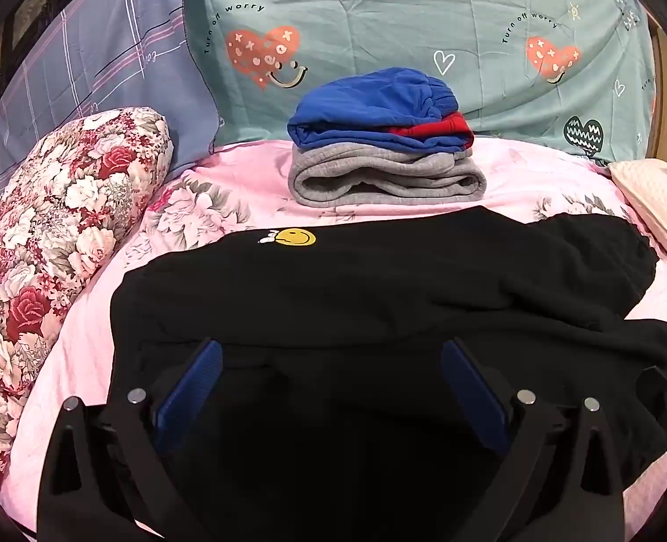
### please estimate depth for the spot at pixel (172, 280)
0.223 meters

### Camera-to-spot at pixel (420, 101) range?
0.276 meters

### Please determine how far apart the spot at pixel (420, 101) and the spot at pixel (257, 232) are.
0.253 meters

